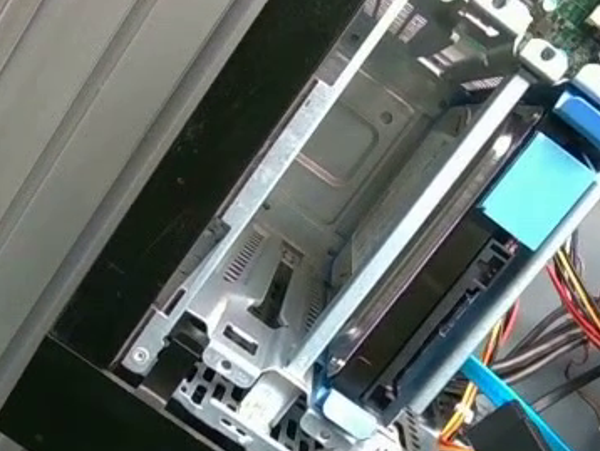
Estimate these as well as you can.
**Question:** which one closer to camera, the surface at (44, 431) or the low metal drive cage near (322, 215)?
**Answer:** That would be the surface at (44, 431).

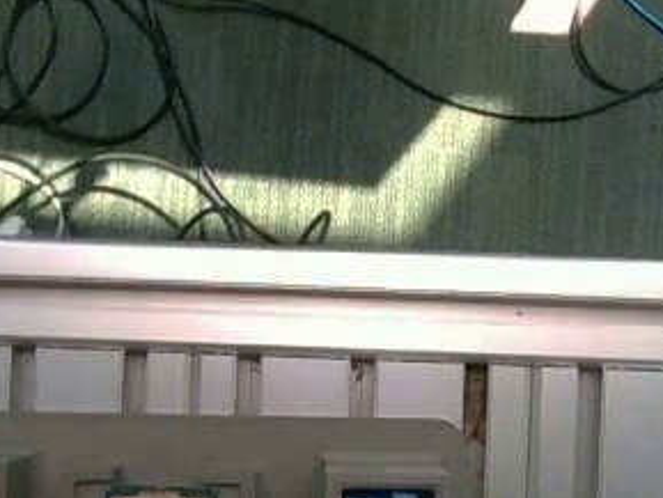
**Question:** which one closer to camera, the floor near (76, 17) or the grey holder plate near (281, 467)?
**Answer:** That would be the grey holder plate.

